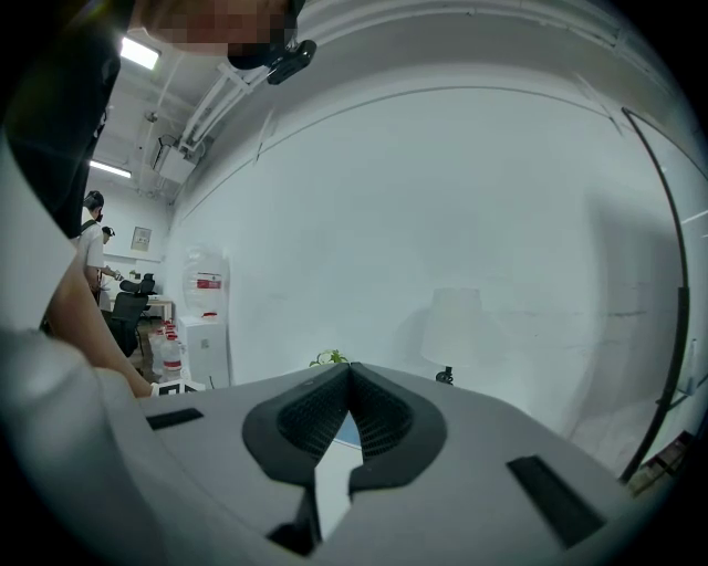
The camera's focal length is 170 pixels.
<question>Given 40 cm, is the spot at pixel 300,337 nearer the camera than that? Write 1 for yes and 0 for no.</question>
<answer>0</answer>
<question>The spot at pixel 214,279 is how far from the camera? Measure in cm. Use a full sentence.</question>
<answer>From the lens, the spot at pixel 214,279 is about 97.6 cm away.</answer>
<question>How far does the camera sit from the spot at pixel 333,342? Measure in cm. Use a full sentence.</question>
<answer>The camera sees the spot at pixel 333,342 at a depth of 63.4 cm.</answer>
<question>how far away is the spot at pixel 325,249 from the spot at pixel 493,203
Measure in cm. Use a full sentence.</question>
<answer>The spot at pixel 325,249 lies at a distance from the spot at pixel 493,203 of about 65.5 cm.</answer>
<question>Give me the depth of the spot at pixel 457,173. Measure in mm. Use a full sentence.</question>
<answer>The depth of the spot at pixel 457,173 is 495 mm.</answer>
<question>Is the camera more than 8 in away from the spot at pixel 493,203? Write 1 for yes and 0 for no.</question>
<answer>1</answer>
